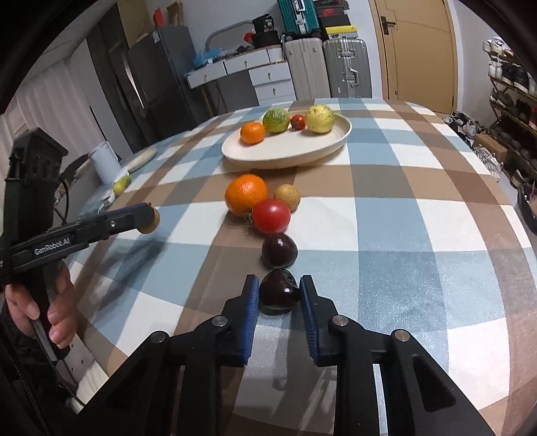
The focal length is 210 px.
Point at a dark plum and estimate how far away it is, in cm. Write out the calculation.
Location: (278, 252)
Endpoints: (261, 252), (297, 248)
Span in pixels = sqrt((297 - 261)**2 + (252 - 248)**2) = 36 px
True span ~ 2.6 cm
Distance = focal length * true span / span in pixels = 210 * 2.6 / 36 = 15.2 cm
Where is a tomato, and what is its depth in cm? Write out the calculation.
Location: (271, 215)
Endpoints: (251, 216), (290, 216)
Span in pixels = 290 - 251 = 39 px
True span ~ 3.2 cm
Distance = focal length * true span / span in pixels = 210 * 3.2 / 39 = 17.2 cm
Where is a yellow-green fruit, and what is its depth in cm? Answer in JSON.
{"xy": [319, 118], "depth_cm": 27.4}
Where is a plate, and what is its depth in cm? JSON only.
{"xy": [288, 149], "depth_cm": 28.7}
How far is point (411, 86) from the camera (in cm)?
143.6
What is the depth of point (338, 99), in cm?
47.4
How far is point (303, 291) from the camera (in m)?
0.109
